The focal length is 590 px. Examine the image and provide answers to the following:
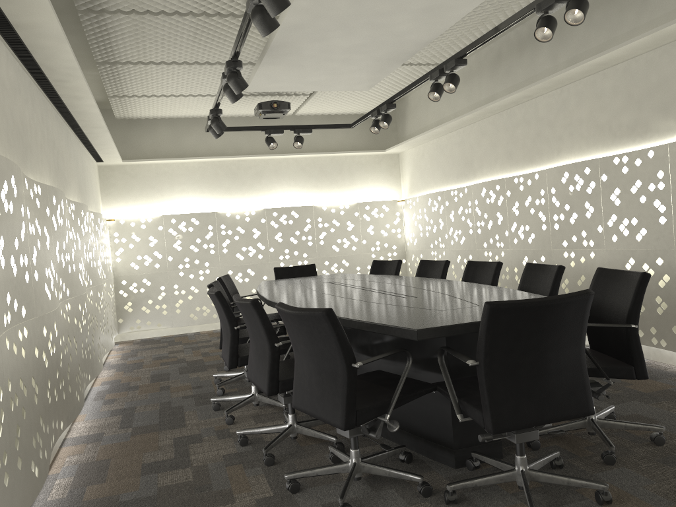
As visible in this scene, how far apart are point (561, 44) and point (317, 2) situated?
251 cm

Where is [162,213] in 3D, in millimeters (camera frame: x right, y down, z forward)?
(-2063, -468, 6865)

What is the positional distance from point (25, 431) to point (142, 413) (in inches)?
58.0

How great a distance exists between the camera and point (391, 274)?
16.9ft

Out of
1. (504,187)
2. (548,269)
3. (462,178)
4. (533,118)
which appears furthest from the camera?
(462,178)

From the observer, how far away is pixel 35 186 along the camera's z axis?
9.64 ft

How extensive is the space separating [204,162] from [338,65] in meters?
3.45

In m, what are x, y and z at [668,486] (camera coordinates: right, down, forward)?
(1.20, 0.85, 2.13)

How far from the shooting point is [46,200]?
3101 millimetres

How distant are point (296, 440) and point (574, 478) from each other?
1.37m

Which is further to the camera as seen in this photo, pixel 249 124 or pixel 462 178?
pixel 249 124

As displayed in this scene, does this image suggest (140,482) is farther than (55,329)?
No

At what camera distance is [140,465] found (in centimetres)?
277

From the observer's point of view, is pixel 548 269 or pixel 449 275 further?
pixel 449 275

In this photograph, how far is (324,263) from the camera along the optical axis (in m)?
7.28

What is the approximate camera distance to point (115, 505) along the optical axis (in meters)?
2.36

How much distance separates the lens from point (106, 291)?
231 inches

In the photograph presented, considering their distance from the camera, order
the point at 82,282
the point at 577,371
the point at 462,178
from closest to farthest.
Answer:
the point at 577,371, the point at 82,282, the point at 462,178

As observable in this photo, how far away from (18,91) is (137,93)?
2.67m

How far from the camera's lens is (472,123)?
585 cm

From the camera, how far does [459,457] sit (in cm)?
244

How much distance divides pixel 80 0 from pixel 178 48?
1.00 meters

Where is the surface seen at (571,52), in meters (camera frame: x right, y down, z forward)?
(1.77, -1.52, 4.43)
